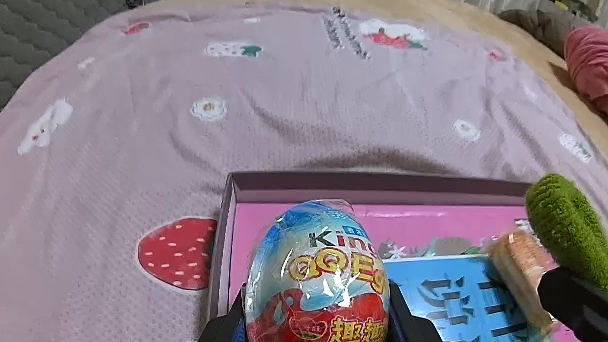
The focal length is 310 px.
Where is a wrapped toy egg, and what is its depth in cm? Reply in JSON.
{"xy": [320, 309], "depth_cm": 8.5}
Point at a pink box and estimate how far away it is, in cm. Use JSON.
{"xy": [228, 269], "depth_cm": 18.3}
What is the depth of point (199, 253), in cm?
19.5
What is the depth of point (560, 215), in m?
0.086
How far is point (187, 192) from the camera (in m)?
0.220
